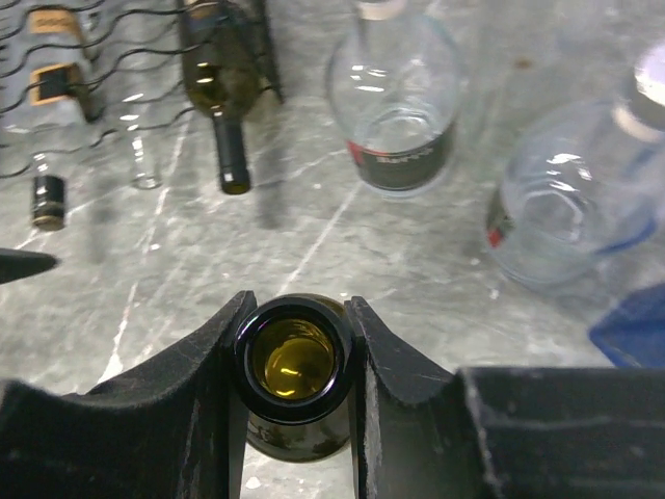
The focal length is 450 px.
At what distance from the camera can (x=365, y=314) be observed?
119mm

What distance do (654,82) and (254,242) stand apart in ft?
1.108

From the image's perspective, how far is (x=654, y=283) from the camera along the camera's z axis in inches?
14.37

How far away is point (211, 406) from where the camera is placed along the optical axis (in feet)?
0.291

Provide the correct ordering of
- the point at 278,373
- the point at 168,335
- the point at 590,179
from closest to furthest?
the point at 278,373, the point at 590,179, the point at 168,335

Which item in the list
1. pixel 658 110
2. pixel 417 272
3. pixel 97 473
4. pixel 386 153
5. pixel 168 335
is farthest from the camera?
pixel 168 335

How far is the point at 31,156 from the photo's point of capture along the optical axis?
514mm

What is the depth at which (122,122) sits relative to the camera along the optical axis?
1.637 feet

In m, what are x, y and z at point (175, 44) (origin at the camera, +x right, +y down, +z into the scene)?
(-0.180, -0.234, 0.506)

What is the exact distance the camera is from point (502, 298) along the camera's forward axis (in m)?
0.384

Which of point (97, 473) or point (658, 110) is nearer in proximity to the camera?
point (97, 473)

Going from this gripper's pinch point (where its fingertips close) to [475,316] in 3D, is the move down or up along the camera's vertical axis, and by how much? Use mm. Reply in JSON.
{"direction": "down", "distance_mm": 39}

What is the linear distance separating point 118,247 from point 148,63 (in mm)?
216

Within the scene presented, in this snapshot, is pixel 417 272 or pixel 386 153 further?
pixel 417 272

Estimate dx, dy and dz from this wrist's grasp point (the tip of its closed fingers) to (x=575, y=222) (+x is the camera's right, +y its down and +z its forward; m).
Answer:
(0.148, -0.033, 0.110)

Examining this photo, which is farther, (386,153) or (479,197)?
(479,197)

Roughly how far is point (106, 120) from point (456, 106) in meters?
0.401

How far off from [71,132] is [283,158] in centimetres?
26.4

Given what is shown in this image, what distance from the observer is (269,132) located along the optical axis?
1.510ft

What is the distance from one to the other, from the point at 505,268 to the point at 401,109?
173mm

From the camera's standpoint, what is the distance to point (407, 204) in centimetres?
41.7

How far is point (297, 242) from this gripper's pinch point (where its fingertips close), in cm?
28.2

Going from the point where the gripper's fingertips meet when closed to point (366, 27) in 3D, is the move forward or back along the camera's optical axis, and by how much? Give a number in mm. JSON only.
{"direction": "forward", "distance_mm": 93}

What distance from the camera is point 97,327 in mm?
450

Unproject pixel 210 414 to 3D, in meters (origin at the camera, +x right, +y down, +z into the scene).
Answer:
(-0.024, 0.032, 0.088)

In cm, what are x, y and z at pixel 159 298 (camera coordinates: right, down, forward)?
(-17.3, 4.9, 44.4)

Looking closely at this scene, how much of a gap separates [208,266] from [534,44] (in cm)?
33.2
